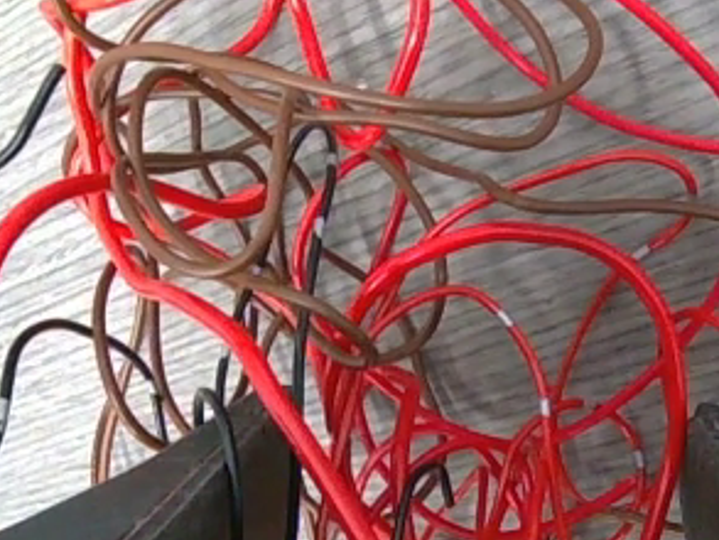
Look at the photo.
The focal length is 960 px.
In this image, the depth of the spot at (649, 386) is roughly 5.8 inches.
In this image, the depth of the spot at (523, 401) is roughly 6.3 inches.
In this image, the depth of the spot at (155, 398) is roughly 8.0 inches.
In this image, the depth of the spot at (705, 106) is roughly 5.5 inches.
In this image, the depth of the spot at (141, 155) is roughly 5.6 inches.
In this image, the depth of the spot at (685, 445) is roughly 5.4 inches.
